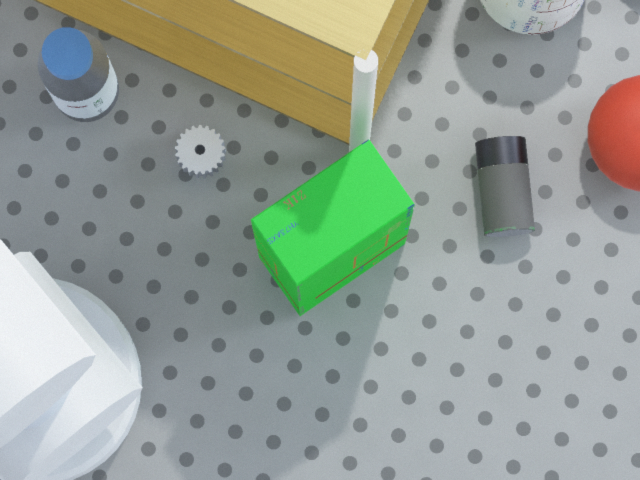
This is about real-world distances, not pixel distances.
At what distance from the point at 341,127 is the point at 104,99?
0.156 metres

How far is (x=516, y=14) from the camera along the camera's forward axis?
1.550m

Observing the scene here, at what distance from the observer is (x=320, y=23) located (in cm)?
131.0

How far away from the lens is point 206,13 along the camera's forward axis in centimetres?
145.4

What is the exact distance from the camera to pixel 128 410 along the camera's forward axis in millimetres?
1536

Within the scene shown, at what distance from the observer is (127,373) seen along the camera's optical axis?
147.0 cm

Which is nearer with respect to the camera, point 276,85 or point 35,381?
point 35,381

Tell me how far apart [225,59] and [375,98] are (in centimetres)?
10.1

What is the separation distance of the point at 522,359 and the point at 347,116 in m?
0.195

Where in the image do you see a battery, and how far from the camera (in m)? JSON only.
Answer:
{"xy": [504, 186], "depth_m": 1.555}

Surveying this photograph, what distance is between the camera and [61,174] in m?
1.590

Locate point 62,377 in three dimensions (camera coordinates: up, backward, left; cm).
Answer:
(-6.7, -119.2, 12.6)

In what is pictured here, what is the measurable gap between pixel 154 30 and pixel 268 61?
0.168 metres

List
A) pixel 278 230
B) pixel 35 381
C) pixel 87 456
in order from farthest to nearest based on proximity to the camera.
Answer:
pixel 87 456 → pixel 278 230 → pixel 35 381

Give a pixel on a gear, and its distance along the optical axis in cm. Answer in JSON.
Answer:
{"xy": [196, 143], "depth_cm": 157.4}

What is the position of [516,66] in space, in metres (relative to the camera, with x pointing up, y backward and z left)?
(0.114, -1.599, -0.129)

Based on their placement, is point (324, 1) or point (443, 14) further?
point (443, 14)

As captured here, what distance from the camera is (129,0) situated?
1455 mm

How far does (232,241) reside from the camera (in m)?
1.584
